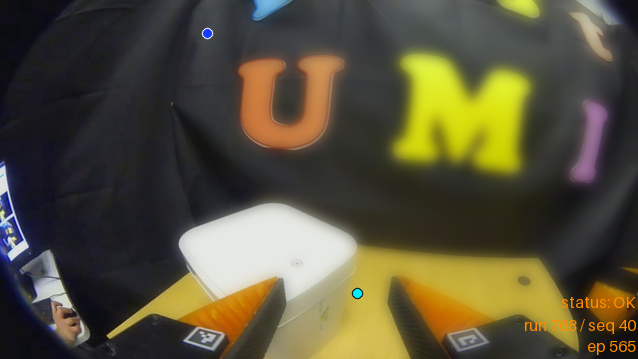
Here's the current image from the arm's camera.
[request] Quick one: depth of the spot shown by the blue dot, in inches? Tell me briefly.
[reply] Roughly 22.6 in from the viewpoint.
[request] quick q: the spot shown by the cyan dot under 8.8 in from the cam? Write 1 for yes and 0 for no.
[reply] 0
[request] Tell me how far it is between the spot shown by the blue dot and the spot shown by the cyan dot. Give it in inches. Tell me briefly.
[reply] I'd say 39.5 in.
